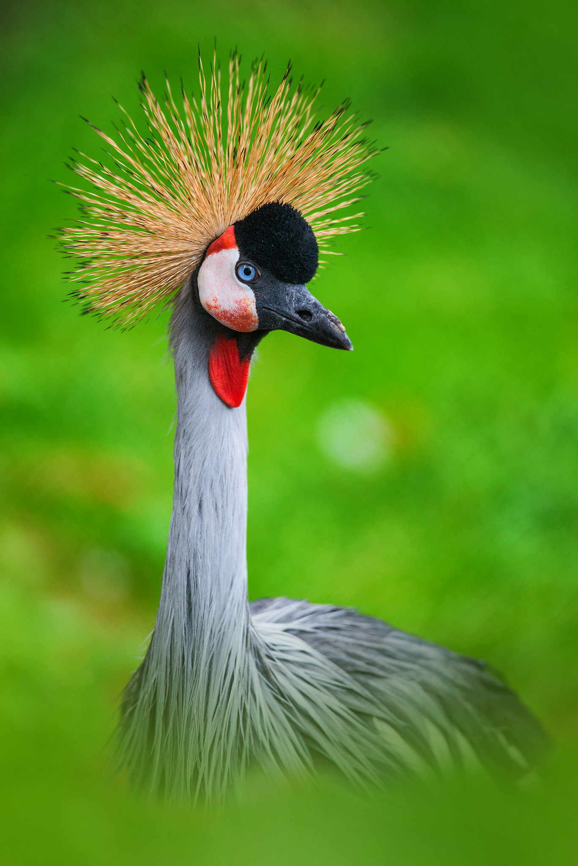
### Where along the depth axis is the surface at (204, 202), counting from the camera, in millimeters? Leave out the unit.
773

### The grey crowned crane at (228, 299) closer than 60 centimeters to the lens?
Nope

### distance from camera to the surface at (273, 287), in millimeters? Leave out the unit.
742

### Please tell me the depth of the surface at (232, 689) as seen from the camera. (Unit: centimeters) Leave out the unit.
76.2

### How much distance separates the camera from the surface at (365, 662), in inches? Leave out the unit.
34.1

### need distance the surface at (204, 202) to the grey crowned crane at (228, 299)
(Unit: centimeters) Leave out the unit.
7.0

